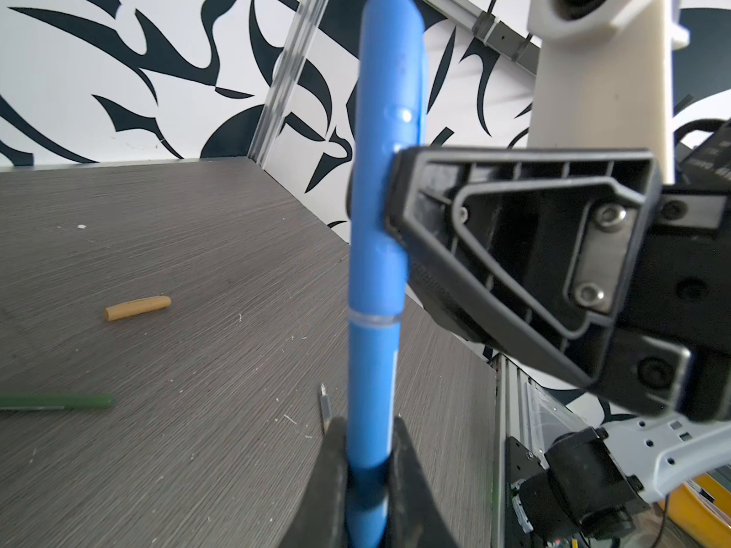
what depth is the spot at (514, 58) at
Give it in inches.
19.1 inches.
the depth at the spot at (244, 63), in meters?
0.584 meters.
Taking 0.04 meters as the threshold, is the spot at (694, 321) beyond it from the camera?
Yes.
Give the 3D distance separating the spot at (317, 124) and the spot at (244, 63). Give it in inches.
7.1 inches.
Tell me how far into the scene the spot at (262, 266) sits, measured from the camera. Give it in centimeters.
48.9 centimeters.
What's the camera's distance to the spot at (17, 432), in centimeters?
22.8 centimeters.
